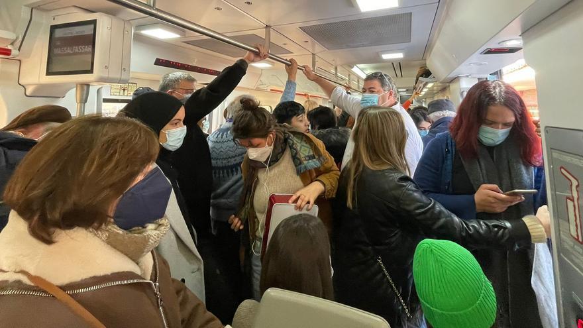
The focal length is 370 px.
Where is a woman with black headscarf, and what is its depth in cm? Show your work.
Position in the image: (177, 211)
Edge pixels: (155, 93), (203, 300)
Apparent size = sqrt((203 - 155)**2 + (300 - 93)**2) = 212 px
Real size ~ 77.2 cm
Distance from the camera = focal length * real size / apparent size = 370 * 77.2 / 212 = 134.7 cm
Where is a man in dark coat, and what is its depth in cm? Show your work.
Position in the image: (202, 168)
Edge pixels: (190, 75), (224, 323)
Apparent size = sqrt((224 - 190)**2 + (323 - 75)**2) = 250 px
Real size ~ 112.7 cm
Distance from the camera = focal length * real size / apparent size = 370 * 112.7 / 250 = 166.8 cm
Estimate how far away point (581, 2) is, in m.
0.875
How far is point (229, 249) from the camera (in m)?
1.793
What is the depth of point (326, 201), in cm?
160.2
